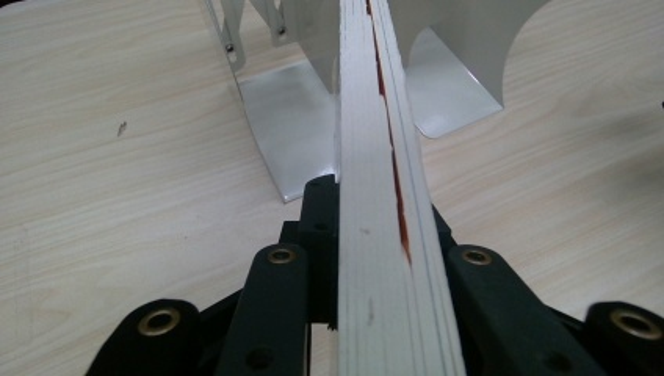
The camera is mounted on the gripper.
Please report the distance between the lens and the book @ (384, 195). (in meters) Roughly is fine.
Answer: About 0.08 m.
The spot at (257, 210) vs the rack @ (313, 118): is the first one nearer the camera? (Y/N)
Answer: Y.
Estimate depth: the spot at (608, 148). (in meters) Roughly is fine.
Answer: About 0.30 m.
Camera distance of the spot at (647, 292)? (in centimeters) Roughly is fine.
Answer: About 24 cm.
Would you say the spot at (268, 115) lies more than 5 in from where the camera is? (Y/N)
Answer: Y.
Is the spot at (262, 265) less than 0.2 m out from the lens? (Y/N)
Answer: Y.
